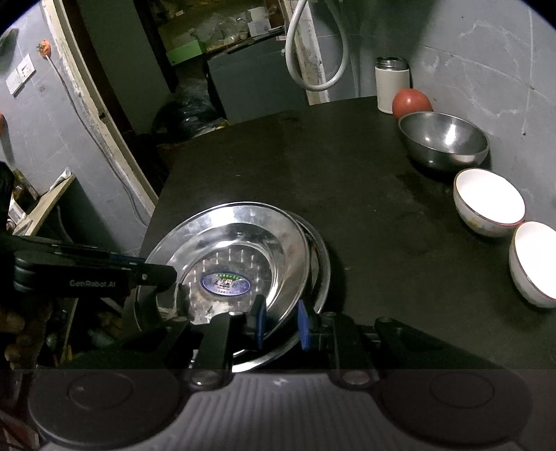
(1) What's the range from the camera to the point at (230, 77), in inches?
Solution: 36.7 inches
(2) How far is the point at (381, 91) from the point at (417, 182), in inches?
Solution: 9.5 inches
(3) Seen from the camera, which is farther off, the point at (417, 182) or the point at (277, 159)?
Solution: The point at (277, 159)
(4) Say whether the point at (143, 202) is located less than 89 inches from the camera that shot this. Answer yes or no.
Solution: Yes
